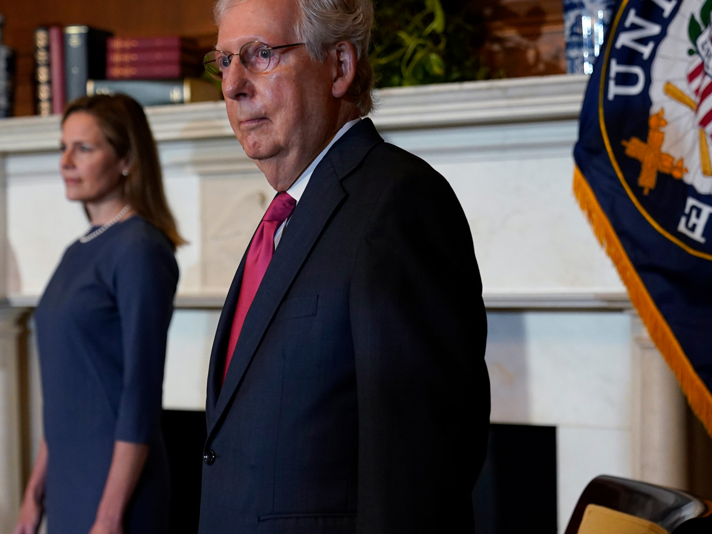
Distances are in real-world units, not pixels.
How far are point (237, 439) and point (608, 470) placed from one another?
5.73 ft

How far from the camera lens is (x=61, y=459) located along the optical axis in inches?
92.6

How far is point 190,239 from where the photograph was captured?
3239 mm

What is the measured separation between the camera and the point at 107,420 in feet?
7.54

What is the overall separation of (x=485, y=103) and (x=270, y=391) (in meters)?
1.58

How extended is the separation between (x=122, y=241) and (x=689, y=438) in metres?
1.51

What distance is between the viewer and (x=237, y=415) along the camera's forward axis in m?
1.28

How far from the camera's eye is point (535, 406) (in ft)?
9.36

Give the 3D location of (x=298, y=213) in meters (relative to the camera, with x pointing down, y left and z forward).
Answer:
(-0.07, 0.07, 1.29)

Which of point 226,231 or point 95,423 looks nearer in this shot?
point 95,423

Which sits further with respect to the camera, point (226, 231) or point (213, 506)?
point (226, 231)

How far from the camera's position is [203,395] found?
10.9 ft

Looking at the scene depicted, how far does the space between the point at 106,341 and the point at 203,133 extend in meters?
0.92

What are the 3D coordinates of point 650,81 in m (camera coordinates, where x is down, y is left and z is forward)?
(-0.45, -0.72, 2.48)

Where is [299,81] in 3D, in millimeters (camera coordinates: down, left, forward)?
(-242, 73, 1338)

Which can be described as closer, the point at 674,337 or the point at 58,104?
the point at 674,337

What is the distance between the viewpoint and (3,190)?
11.5ft

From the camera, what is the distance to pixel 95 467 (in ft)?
7.56

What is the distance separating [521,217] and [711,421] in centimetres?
73

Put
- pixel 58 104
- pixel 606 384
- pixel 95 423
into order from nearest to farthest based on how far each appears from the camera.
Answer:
pixel 95 423 → pixel 606 384 → pixel 58 104

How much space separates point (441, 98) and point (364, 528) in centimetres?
172

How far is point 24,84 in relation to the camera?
3719 mm

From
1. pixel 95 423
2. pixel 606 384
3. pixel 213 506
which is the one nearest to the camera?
pixel 213 506
